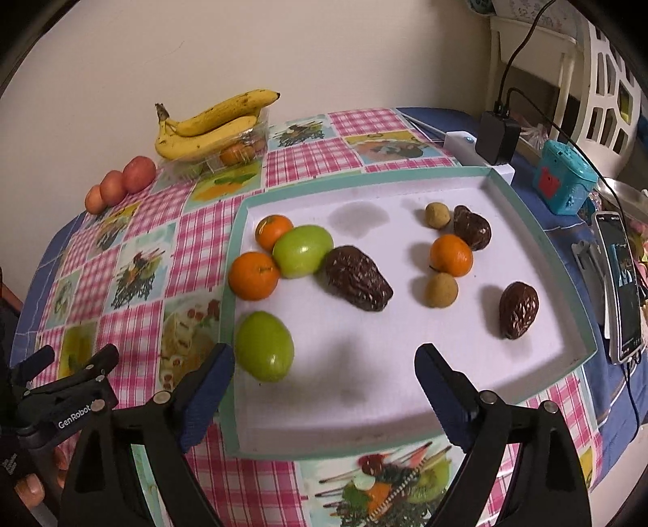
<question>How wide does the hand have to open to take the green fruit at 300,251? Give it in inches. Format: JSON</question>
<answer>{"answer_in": 1.8}</answer>
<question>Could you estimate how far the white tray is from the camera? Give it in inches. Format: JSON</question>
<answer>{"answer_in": 5.9}</answer>
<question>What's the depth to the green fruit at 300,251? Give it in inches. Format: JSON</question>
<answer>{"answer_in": 7.2}</answer>
